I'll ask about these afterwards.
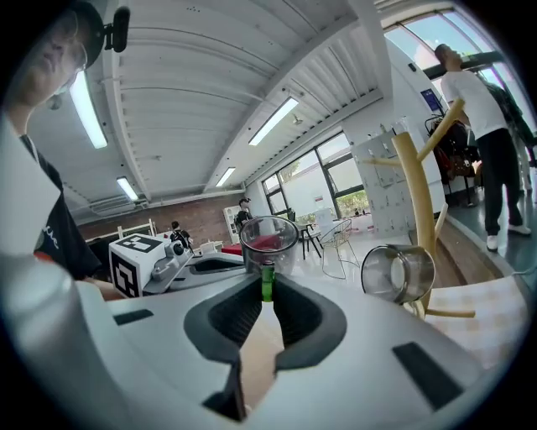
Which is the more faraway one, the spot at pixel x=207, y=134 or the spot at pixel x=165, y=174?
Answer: the spot at pixel x=165, y=174
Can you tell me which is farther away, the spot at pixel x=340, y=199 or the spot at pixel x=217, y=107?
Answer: the spot at pixel x=340, y=199
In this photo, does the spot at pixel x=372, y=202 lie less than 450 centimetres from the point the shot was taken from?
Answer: yes
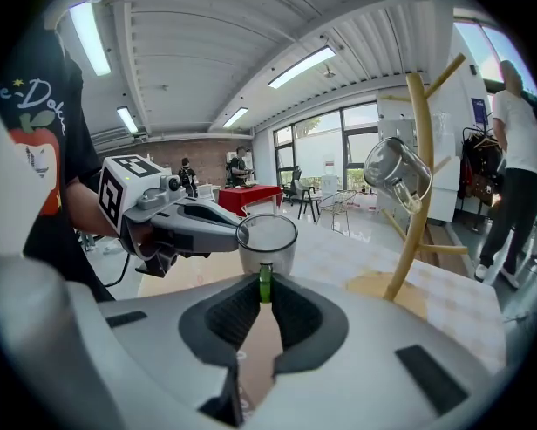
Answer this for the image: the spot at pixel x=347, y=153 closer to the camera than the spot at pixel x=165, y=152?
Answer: yes
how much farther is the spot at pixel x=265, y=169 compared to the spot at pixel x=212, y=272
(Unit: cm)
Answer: 456 centimetres
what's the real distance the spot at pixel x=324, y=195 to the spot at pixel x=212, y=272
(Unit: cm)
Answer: 312 centimetres
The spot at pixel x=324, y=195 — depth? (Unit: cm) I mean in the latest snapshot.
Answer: 298 centimetres
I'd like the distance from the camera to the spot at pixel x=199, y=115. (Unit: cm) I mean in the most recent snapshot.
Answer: 291 centimetres
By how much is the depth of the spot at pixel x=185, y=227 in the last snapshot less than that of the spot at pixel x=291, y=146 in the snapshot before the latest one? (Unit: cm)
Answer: 331 centimetres
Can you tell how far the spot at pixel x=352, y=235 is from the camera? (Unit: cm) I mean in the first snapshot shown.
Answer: 257 centimetres
